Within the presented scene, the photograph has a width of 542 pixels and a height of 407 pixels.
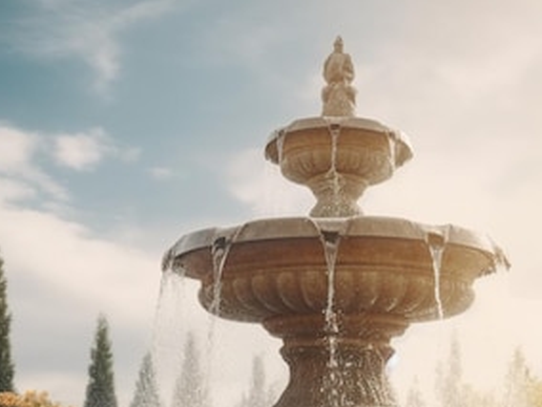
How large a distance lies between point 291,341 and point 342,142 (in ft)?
6.84

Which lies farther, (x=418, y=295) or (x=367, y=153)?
(x=367, y=153)

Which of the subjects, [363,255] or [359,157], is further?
[359,157]

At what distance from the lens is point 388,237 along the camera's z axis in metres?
6.03

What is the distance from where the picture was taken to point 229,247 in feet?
20.7

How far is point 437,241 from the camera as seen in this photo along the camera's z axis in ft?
20.3

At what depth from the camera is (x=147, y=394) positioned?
5573 centimetres

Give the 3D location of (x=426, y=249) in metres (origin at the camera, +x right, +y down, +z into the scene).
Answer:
(1.23, 0.36, 6.20)

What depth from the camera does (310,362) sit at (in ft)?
22.8

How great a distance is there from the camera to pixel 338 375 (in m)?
6.84

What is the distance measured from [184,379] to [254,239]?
2038 inches

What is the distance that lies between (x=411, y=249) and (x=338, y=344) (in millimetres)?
1197

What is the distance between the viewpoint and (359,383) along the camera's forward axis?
22.4 feet

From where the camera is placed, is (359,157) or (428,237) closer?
(428,237)

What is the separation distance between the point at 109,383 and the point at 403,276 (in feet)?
143

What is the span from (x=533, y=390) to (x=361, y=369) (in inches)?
555

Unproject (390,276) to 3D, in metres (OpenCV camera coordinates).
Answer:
(0.97, 0.59, 6.37)

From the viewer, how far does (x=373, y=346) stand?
698cm

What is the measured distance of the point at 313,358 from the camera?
273 inches

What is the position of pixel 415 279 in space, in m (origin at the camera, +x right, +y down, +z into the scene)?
(1.19, 0.63, 6.47)

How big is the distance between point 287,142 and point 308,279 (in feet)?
6.96
